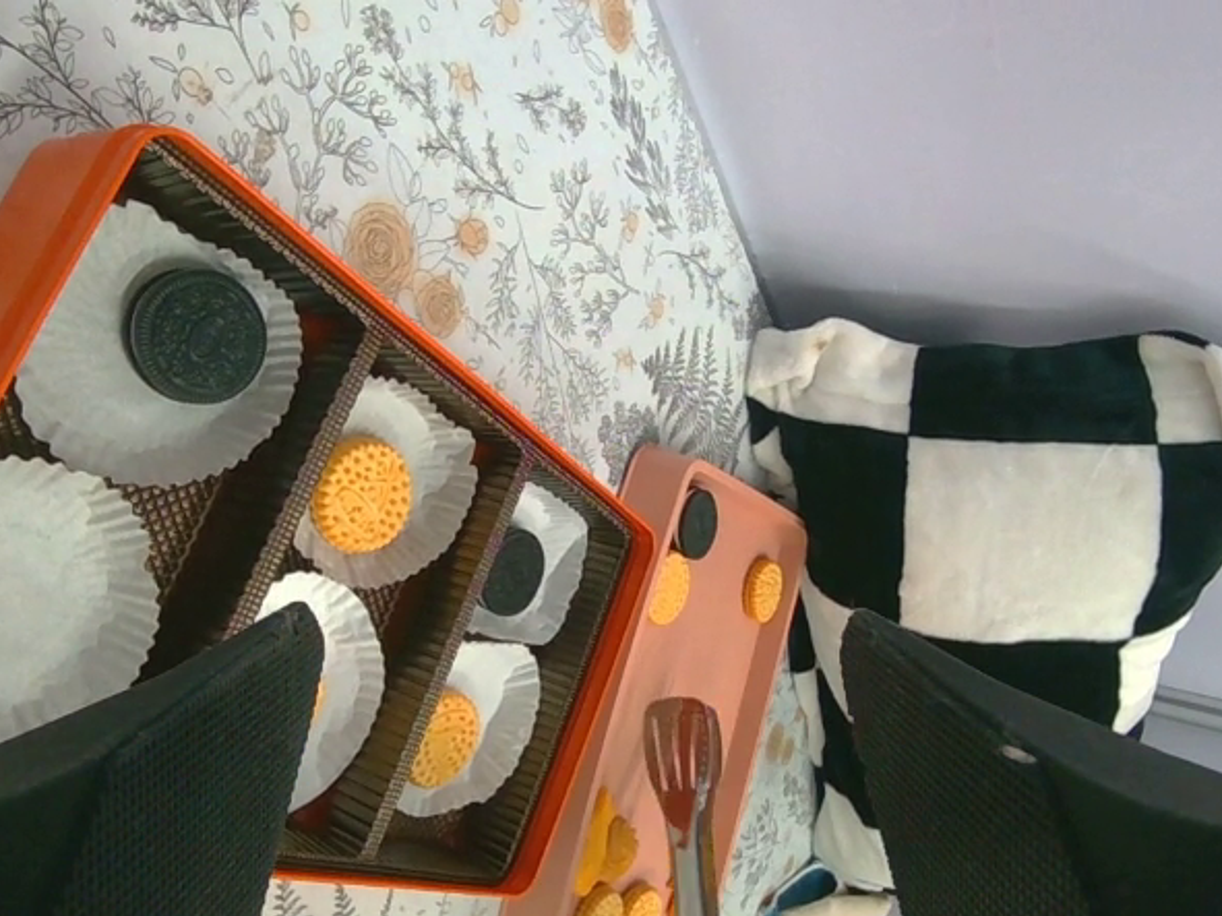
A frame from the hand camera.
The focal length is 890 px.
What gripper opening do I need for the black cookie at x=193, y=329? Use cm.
4.6 centimetres
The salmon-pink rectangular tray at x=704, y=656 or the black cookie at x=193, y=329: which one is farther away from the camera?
The salmon-pink rectangular tray
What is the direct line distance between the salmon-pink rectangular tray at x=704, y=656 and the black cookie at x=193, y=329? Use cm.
43.5 centimetres
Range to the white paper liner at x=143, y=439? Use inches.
11.6 inches
